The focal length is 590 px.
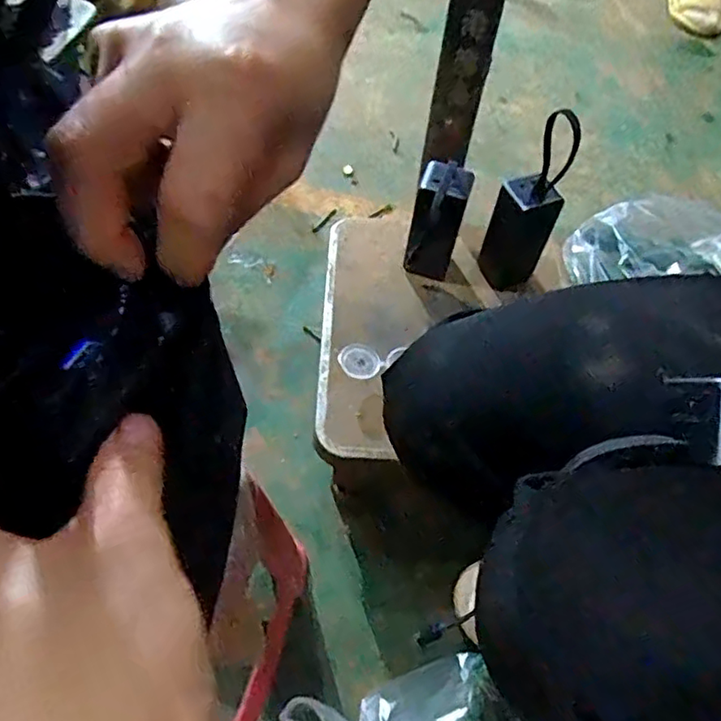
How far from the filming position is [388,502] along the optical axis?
66.1 cm

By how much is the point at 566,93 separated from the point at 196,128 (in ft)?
4.098

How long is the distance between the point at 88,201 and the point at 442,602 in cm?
56.4

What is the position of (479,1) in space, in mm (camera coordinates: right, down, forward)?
(129, -390, 641)

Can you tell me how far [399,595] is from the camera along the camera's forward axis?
2.050 feet

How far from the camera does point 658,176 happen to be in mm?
1067

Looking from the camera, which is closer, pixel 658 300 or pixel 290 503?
pixel 658 300

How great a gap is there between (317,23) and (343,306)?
0.485m

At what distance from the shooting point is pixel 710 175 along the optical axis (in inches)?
43.00

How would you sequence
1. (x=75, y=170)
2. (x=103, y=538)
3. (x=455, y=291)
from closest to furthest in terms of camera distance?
1. (x=103, y=538)
2. (x=75, y=170)
3. (x=455, y=291)

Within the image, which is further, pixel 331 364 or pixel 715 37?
pixel 715 37

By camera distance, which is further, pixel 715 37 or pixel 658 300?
pixel 715 37

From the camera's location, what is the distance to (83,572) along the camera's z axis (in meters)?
0.124

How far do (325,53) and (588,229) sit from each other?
0.720 metres

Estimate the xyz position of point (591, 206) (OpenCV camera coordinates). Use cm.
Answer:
(39.2, -26.1, 100.1)

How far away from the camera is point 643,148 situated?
1122 mm

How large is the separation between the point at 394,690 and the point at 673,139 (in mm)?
1127

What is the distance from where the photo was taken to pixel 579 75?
1.237 m

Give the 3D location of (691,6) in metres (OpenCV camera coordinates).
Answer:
(0.804, -0.859, 1.435)

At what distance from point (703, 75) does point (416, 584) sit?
127.0 centimetres

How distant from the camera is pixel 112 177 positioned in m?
0.169

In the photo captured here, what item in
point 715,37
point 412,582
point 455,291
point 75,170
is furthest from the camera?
point 715,37

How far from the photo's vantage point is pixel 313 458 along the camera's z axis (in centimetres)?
70.0
